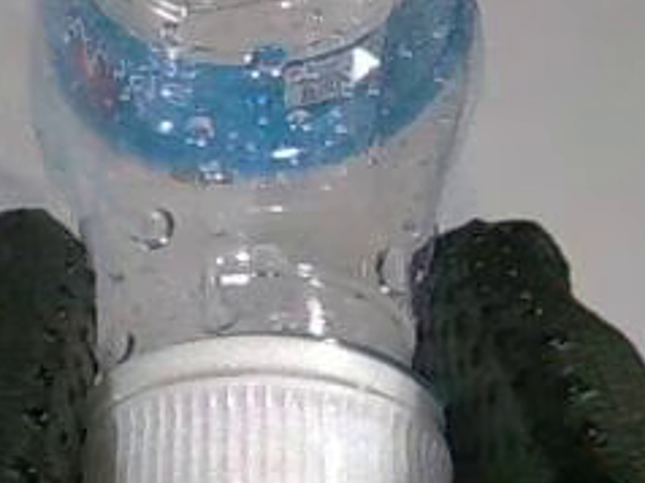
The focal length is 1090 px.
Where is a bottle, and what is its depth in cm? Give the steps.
Position in the image: (256, 1)
Edges: (37, 123), (455, 136)
Span in the image = √((455 − 37)² + (136 − 123)²) = 418 px
Real span ≈ 4.2 cm
Depth = focal length × real span ÷ span in the image = 1090 × 4.2 ÷ 418 = 11.0 cm
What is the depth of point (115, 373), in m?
0.09
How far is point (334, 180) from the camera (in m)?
0.10
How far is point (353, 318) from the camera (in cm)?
9.0
